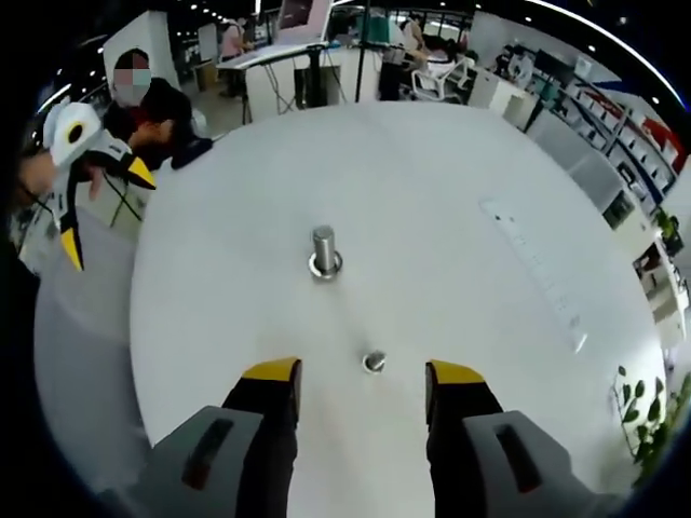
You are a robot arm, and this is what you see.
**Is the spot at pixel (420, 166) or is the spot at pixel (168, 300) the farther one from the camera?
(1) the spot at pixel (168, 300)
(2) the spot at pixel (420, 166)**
2

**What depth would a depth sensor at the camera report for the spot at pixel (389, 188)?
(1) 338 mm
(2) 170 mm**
1

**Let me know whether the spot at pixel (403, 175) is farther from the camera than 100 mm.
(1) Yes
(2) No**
1

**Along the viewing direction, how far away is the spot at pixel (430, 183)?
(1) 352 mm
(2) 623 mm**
1

